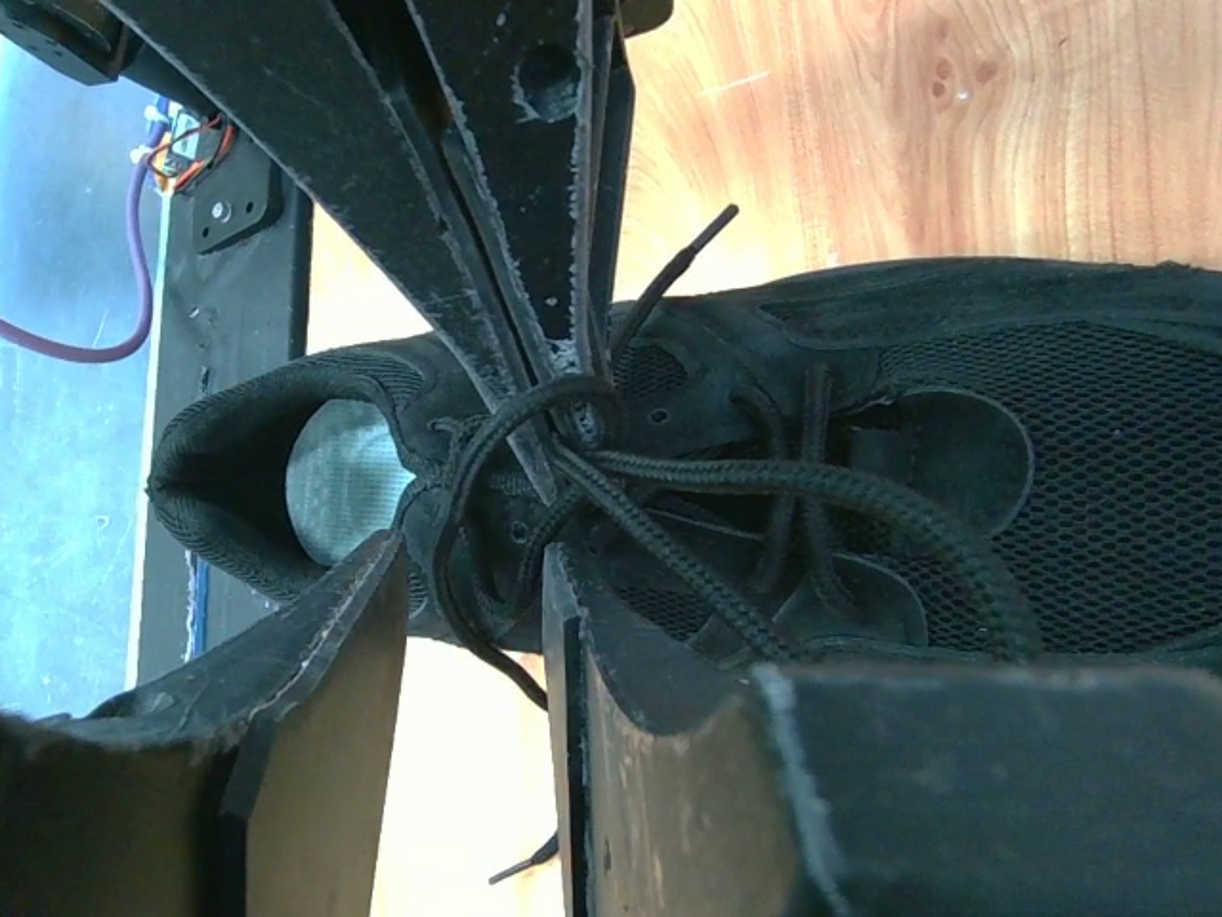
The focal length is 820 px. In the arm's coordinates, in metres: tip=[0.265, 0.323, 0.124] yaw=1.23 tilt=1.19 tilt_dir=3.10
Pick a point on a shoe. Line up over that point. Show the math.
Shoe: at (967, 459)
Going straight down, the gripper lands at: (522, 559)
Offset right in the picture ~ 0.077 m
Offset up in the picture ~ 0.013 m
Picture right, in the arm's axes = (cos(yaw), sin(yaw)) = (cos(1.23), sin(1.23)) = (0.334, 0.942)
Picture up, in the arm's axes = (-sin(yaw), cos(yaw)) = (-0.942, 0.334)
Move = offset right * picture right + offset up * picture up = 0.077 * (0.334, 0.942) + 0.013 * (-0.942, 0.334) = (0.013, 0.077) m
Target = tip + move = (0.265, 0.323) + (0.013, 0.077) = (0.278, 0.400) m
Distance to move = sqrt(0.013**2 + 0.077**2) = 0.078 m
Lined up to begin with (within 0.02 m)? 0.078 >= 0.02, so no
